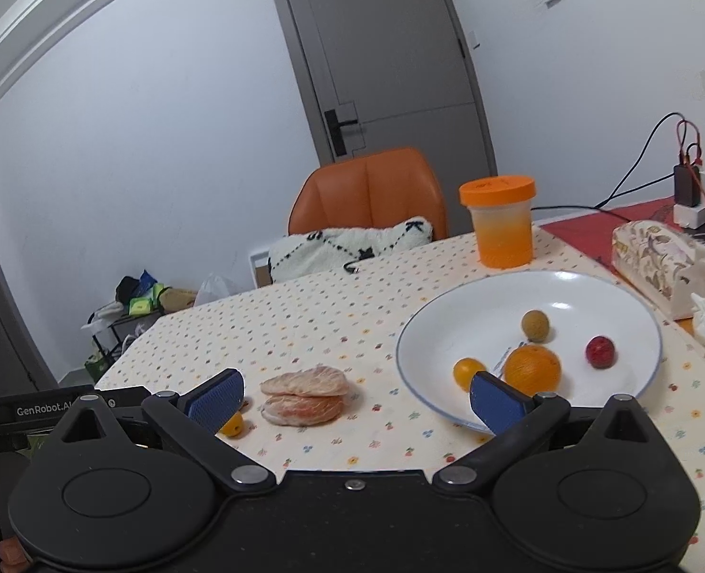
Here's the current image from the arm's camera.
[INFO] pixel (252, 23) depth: 1357 mm
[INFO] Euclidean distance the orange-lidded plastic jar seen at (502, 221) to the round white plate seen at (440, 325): 181 mm
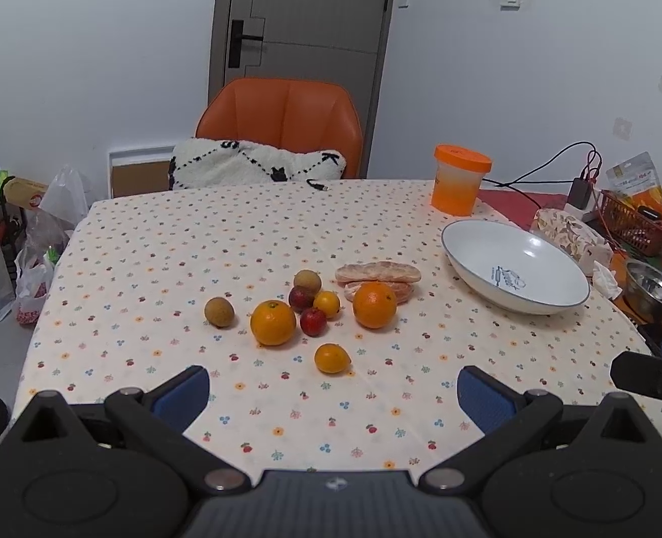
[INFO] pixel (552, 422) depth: 76 mm
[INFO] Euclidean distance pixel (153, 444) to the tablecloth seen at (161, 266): 355 mm
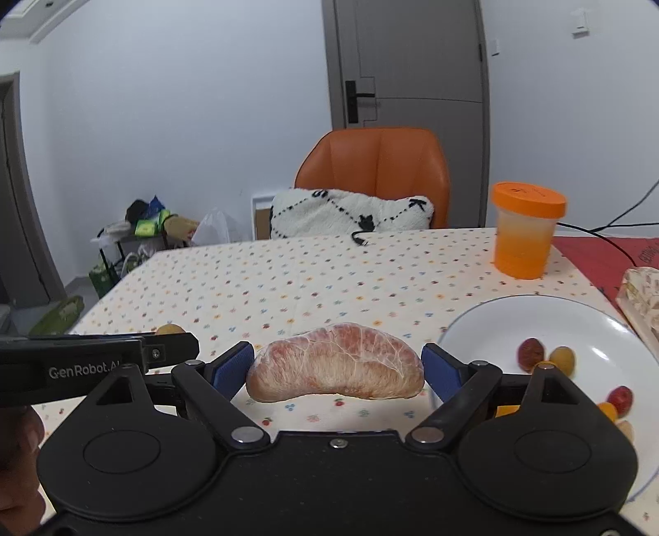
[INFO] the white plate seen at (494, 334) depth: 229 mm
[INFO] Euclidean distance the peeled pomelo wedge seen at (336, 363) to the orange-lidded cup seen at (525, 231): 304 mm
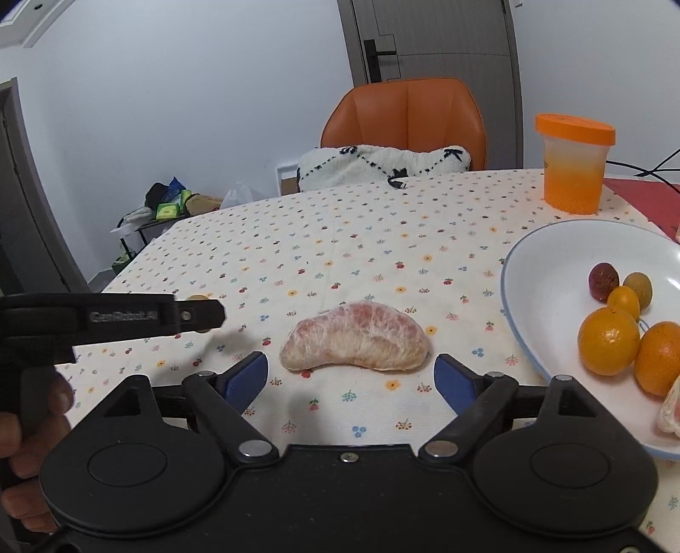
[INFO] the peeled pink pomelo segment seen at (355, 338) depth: 182 mm
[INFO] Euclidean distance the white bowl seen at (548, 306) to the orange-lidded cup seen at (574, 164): 199 mm
